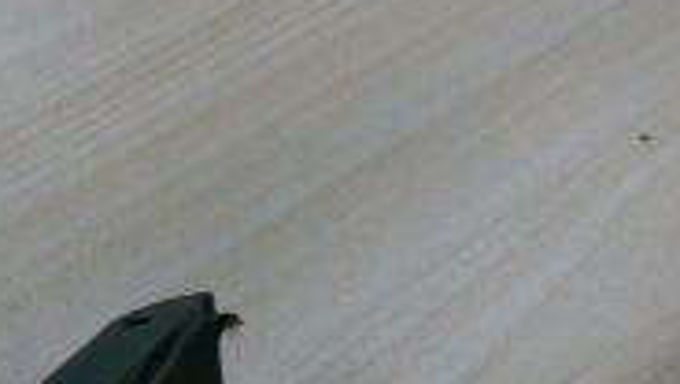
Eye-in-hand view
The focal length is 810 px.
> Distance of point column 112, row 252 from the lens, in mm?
That's 130 mm.
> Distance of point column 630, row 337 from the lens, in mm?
That's 116 mm.
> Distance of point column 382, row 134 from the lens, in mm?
That's 140 mm.
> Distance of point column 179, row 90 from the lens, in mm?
That's 147 mm.
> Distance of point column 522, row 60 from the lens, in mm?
That's 147 mm.
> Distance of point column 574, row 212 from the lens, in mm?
That's 129 mm.
